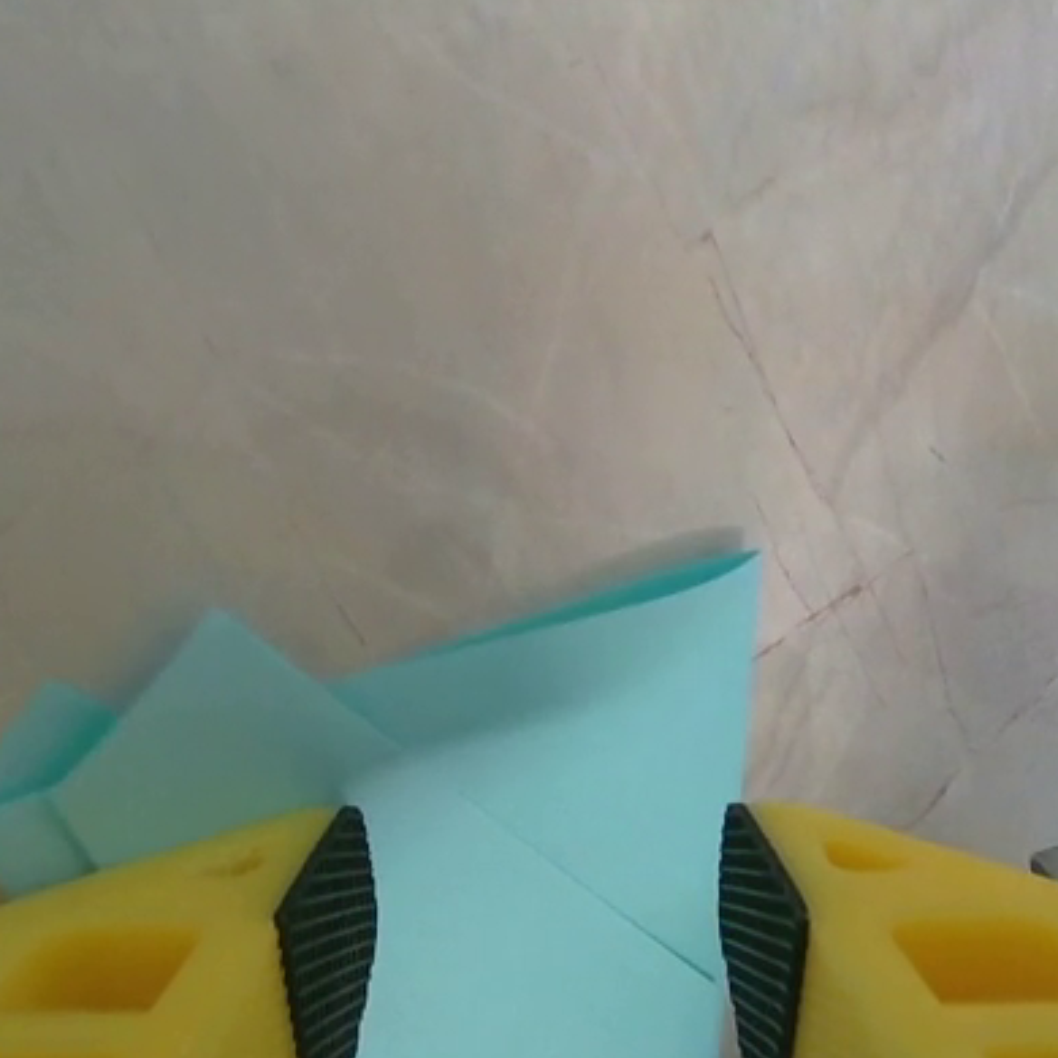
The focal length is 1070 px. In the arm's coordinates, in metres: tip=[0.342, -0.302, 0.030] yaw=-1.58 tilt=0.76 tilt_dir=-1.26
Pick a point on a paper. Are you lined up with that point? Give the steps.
Paper: at (541, 769)
Where the gripper would land if lowered straight down: (453, 801)
Error right in the image ~ 0.011 m
Error up in the image ~ -0.001 m
Image right, in the arm's axes = (cos(yaw), sin(yaw)) = (cos(-1.58), sin(-1.58)) = (-0.009, -1.000)
Image up, in the arm's axes = (-sin(yaw), cos(yaw)) = (1.000, -0.009)
Move = error right * image right + error up * image up = 0.011 * (-0.009, -1.000) + (-0.001) * (1.000, -0.009) = (-0.001, -0.011) m
Goal = tip + move = (0.342, -0.302) + (-0.001, -0.011) = (0.341, -0.313) m
Length of the move = sqrt((-0.001)**2 + (-0.011)**2) = 0.011 m
Lined up (within 0.02 m)? 0.011 < 0.02, so yes
